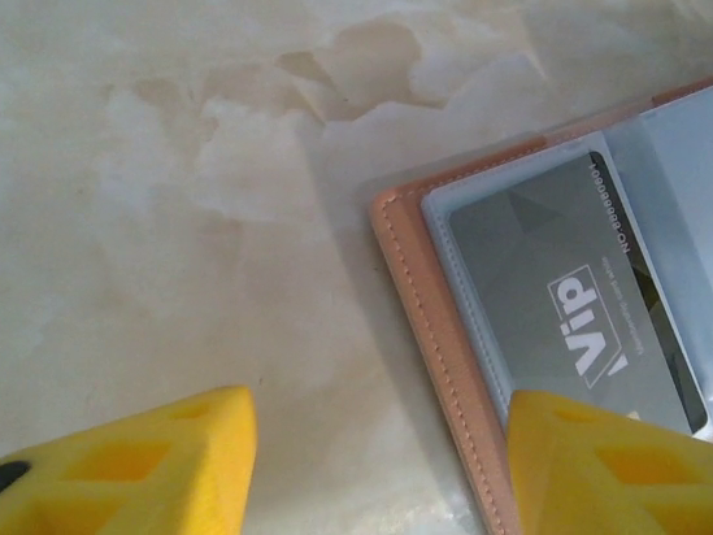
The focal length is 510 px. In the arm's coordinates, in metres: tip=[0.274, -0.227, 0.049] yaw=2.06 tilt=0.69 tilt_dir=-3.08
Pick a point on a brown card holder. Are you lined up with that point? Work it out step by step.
Brown card holder: at (399, 222)
Spot straight below the gripper: (335, 387)
Offset right in the image ≈ 0.015 m
Offset up in the image ≈ 0.042 m
Image right, in the arm's axes = (cos(yaw), sin(yaw)) = (cos(2.06), sin(2.06)) = (-0.470, 0.883)
Image up, in the arm's axes = (-sin(yaw), cos(yaw)) = (-0.883, -0.470)
Move = offset right × image right + offset up × image up = 0.015 × (-0.470, 0.883) + 0.042 × (-0.883, -0.470) = (-0.044, -0.006) m
Goal = tip + move = (0.274, -0.227) + (-0.044, -0.006) = (0.230, -0.233) m
Length of the move = √((-0.044)² + (-0.006)²) = 0.044 m
Lined up (within 0.02 m)? 0.044 ≥ 0.02, so no
